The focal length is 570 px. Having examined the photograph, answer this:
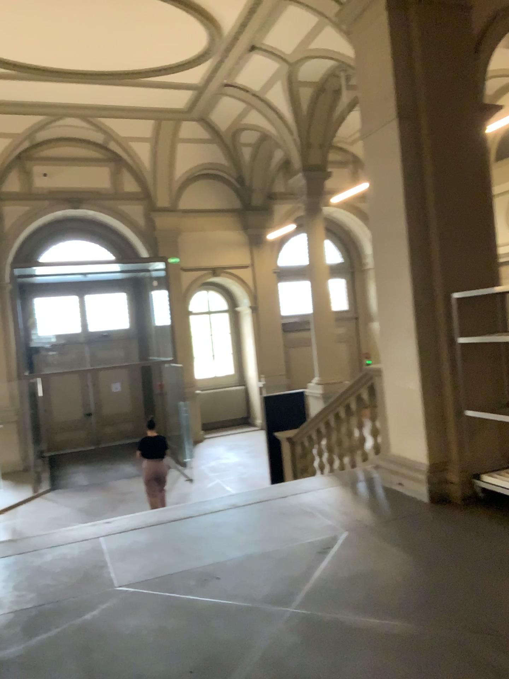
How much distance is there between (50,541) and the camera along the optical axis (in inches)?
174

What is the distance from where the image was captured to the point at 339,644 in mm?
2680

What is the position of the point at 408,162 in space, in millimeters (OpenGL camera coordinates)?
(1250, 1438, -4691)

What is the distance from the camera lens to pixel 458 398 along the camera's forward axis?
468 centimetres

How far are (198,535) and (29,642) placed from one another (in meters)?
1.50

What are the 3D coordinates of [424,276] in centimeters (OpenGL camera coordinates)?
(137, 50, -464)

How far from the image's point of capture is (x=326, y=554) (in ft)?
12.2

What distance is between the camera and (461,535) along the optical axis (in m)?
3.84

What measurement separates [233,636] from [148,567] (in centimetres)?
109

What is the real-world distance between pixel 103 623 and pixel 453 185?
3.96m

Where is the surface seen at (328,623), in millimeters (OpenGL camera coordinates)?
(367, -1431, -2871)

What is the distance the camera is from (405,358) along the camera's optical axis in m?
5.00

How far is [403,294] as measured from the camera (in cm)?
487

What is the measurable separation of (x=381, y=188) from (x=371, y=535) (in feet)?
9.06

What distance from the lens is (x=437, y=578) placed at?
3.26 metres

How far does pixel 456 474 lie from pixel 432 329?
1.20 metres

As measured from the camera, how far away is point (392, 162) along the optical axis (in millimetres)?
4734
